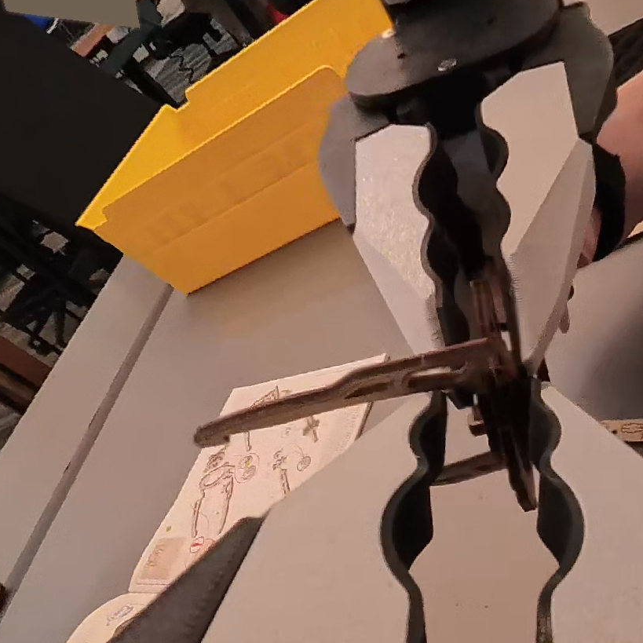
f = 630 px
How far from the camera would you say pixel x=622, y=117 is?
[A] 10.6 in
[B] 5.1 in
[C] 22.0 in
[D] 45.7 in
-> A
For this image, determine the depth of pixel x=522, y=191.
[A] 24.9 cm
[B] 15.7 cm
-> B
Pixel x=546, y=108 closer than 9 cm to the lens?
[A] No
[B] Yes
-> A
